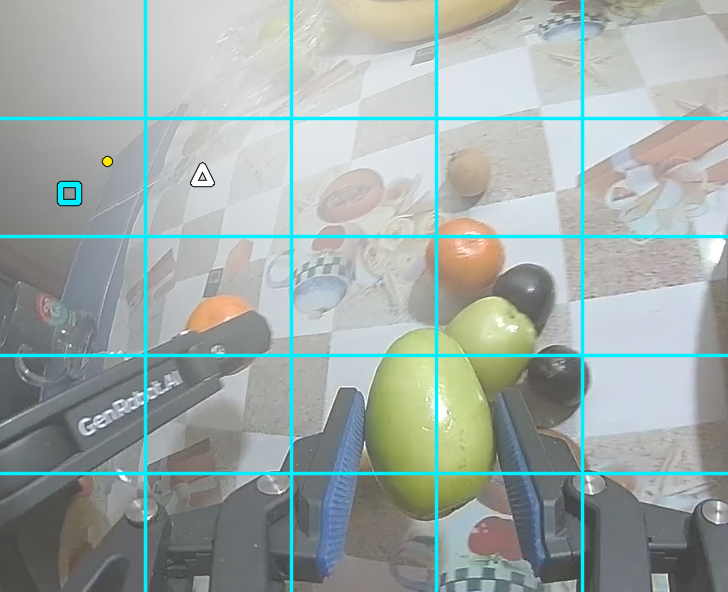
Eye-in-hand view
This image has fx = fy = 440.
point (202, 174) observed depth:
41.8 centimetres.
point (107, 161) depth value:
72.7 centimetres.
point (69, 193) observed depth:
82.9 centimetres.
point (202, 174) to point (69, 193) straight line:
66.6 centimetres.
